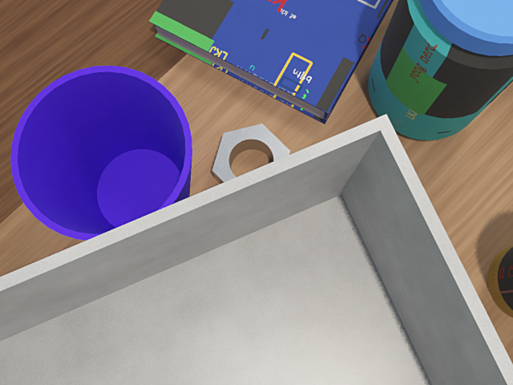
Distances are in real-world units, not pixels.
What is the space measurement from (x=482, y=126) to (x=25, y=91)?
274 millimetres

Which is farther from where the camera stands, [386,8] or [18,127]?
[386,8]

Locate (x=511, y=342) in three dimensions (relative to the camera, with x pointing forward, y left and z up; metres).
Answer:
(0.325, -0.139, -0.082)

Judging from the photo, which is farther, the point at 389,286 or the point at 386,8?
the point at 386,8

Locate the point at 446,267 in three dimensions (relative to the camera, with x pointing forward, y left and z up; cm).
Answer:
(21.7, -6.9, -2.7)

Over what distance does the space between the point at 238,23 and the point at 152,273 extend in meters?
0.151

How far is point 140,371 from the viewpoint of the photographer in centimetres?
32.2

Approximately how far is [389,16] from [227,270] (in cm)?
18.4

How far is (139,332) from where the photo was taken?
1.070 feet

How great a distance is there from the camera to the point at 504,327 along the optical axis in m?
0.327

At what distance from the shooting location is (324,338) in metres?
0.324

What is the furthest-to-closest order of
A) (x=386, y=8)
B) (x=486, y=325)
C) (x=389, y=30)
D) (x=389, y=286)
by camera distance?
(x=386, y=8) > (x=389, y=286) > (x=389, y=30) > (x=486, y=325)

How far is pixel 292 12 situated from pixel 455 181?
0.136m

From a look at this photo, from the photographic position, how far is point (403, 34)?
0.878ft

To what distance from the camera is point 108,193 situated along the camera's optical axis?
34.2 cm

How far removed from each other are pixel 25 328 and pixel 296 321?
14.7cm

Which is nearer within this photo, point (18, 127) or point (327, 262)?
point (18, 127)

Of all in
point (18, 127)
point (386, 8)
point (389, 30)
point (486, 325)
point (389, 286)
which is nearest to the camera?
point (486, 325)

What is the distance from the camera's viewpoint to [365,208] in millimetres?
301

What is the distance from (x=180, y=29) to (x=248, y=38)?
40mm

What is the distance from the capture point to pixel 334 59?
13.40 inches

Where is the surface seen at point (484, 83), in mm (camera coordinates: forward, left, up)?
(261, -100, 48)

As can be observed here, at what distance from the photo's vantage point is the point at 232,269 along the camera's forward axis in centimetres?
33.3
